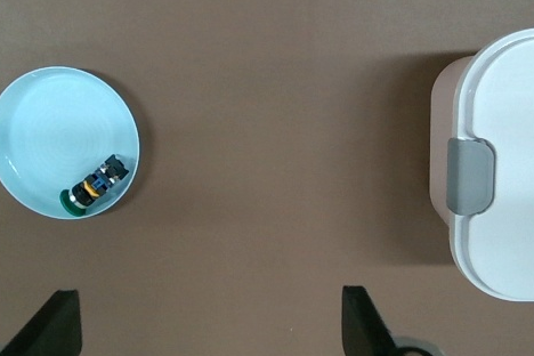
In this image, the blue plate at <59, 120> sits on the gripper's left.
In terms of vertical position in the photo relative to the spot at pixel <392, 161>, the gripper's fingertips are further down.
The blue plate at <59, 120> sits 54 cm from the camera.
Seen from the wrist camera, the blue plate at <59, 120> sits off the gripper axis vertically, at 4 cm up.
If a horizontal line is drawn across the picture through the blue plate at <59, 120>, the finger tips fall below it.
